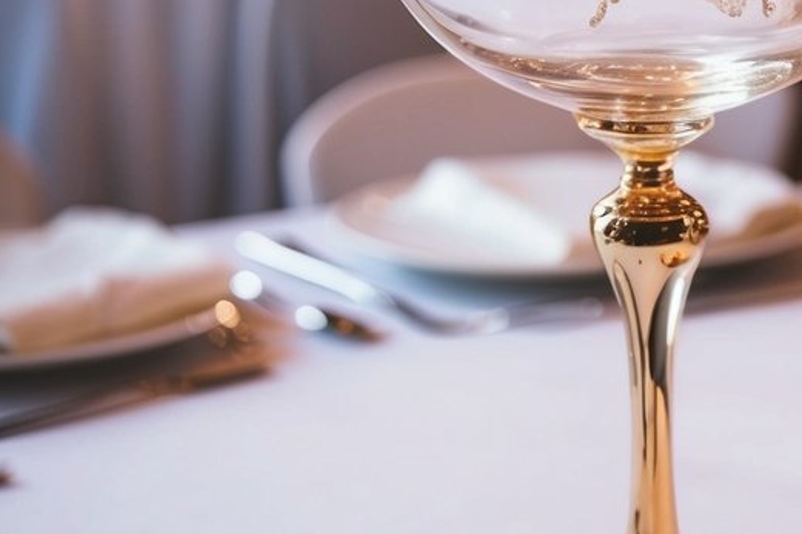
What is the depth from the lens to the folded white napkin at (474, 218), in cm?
159.0
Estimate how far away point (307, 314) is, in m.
1.44
